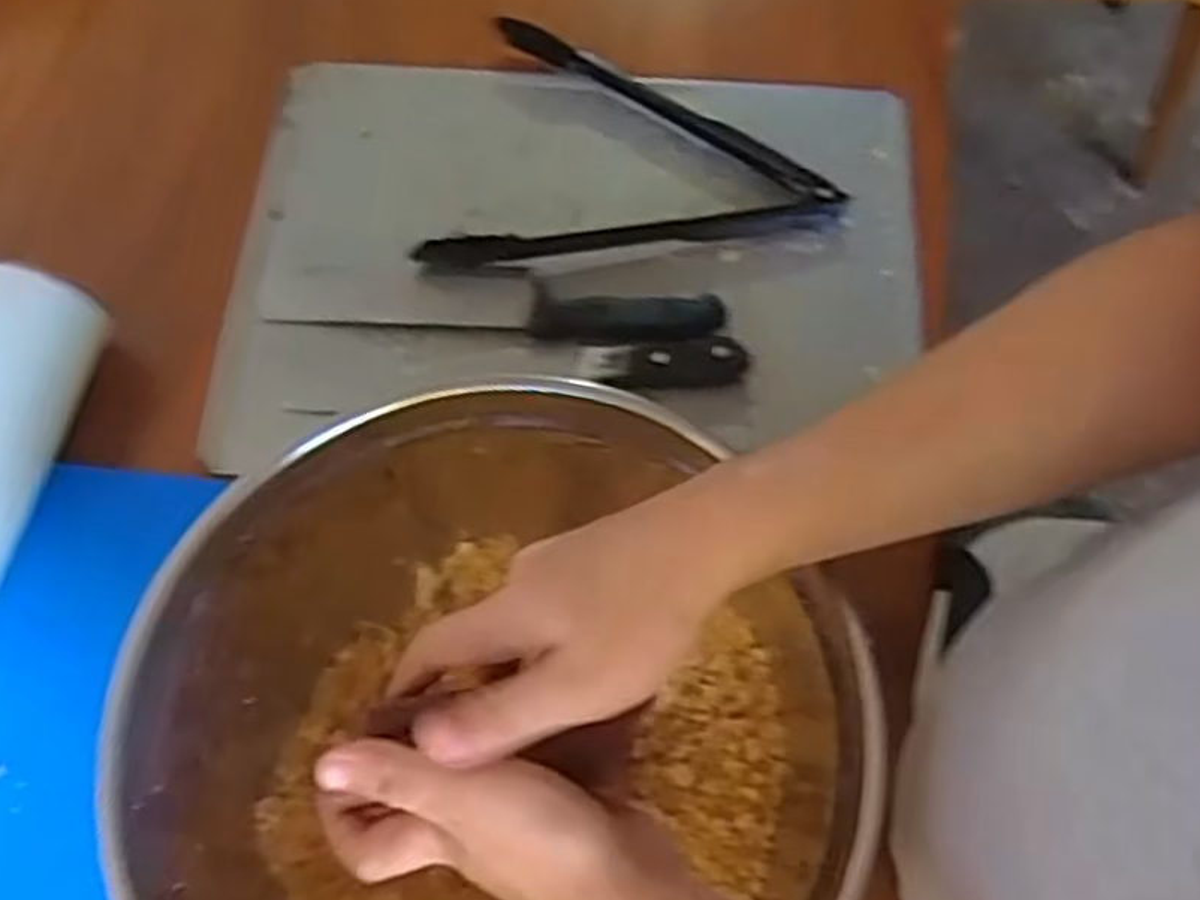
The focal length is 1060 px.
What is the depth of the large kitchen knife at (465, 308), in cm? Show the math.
Edge pixels: (268, 296), (729, 323)
True size across the line of sight: about 30.5 cm
Apparent size = sqrt((729 - 268)^2 + (323 - 296)^2) = 462 px
Distance from the camera = focal length * true size / apparent size = 1060 * 30.5 / 462 = 70.0 cm
